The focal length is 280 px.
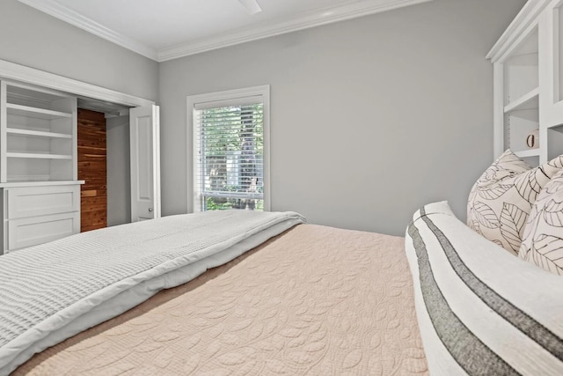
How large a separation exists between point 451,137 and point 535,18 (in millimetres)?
966

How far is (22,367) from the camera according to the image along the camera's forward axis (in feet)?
1.85

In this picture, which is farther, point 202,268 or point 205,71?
point 205,71

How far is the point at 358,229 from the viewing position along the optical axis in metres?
2.65

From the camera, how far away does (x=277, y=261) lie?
1.17m

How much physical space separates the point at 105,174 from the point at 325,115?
139 inches

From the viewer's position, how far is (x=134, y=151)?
344 centimetres

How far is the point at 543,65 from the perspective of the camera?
1407 mm

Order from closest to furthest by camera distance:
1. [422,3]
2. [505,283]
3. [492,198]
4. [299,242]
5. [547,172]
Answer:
[505,283]
[547,172]
[492,198]
[299,242]
[422,3]

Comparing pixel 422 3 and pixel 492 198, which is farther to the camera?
pixel 422 3

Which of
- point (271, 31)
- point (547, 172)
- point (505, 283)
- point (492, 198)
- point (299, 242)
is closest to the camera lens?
point (505, 283)

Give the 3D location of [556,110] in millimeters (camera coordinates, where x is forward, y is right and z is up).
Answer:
(1297, 1252, 353)

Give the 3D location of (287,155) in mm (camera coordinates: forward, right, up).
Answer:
(2936, 59, 336)

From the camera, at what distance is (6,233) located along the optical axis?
97.0 inches

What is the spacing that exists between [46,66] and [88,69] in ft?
1.28

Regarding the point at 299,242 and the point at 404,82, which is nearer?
the point at 299,242

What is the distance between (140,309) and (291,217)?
115 cm

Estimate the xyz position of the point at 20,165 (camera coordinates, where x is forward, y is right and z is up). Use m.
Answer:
(3.03, -2.77, 0.24)

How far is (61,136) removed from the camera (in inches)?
121

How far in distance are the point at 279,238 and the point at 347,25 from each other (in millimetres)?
2190

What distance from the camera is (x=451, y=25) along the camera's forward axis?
2318 millimetres

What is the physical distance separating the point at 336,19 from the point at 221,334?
286 cm

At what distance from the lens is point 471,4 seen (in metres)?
2.26
